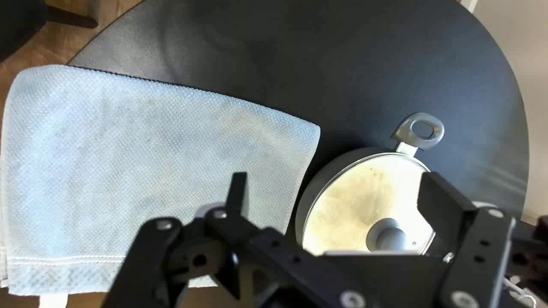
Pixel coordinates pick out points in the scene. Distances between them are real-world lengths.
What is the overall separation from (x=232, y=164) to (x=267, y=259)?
1.363ft

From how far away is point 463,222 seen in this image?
0.409ft

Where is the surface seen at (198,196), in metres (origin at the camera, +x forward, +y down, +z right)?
(0.496, 0.067, -0.121)

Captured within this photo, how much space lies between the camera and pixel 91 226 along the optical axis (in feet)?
1.523

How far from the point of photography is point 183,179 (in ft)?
1.575

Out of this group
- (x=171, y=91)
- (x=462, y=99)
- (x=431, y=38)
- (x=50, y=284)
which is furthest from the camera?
(x=462, y=99)

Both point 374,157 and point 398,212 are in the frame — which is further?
point 398,212

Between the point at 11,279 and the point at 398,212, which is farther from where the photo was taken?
the point at 398,212

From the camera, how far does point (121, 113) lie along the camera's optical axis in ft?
1.406

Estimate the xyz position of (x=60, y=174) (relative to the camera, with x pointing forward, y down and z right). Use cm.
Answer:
(43.0, 2.7, -29.5)

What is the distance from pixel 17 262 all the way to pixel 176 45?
384mm

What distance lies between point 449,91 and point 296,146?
12.41 inches

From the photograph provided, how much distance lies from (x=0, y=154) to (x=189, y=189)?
0.243m

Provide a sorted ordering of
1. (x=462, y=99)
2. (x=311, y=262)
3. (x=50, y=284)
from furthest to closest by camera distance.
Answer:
1. (x=462, y=99)
2. (x=50, y=284)
3. (x=311, y=262)

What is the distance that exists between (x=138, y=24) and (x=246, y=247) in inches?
16.08

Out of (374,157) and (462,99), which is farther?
(462,99)

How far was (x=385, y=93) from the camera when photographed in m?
0.540

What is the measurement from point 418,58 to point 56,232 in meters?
0.629

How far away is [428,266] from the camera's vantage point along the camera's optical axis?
3.61 inches

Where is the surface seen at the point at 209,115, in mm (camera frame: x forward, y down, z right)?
(461, -58, -97)

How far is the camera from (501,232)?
0.103 m

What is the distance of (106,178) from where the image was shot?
0.449m

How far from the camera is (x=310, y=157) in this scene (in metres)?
0.496
